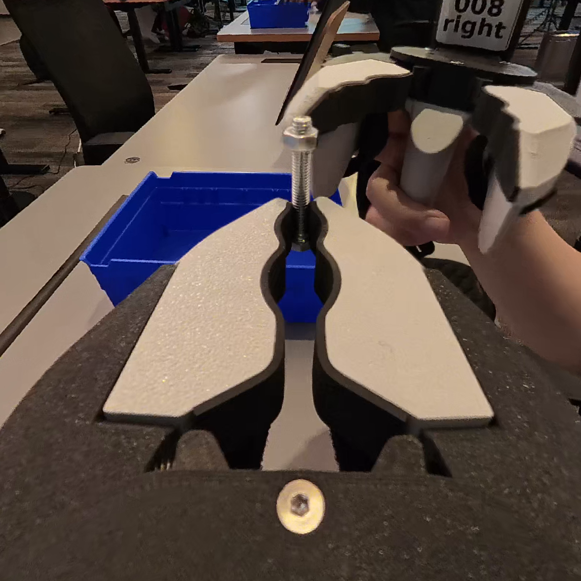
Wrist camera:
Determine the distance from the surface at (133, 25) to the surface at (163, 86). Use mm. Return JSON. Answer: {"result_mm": 738}
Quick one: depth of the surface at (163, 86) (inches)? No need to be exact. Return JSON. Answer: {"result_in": 141}
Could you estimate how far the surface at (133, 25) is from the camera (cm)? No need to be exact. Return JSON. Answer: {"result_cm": 360}
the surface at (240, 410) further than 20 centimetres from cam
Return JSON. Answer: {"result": false}
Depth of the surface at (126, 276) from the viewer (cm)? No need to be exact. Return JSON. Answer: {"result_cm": 45}
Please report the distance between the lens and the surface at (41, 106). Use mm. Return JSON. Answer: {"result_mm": 3235}
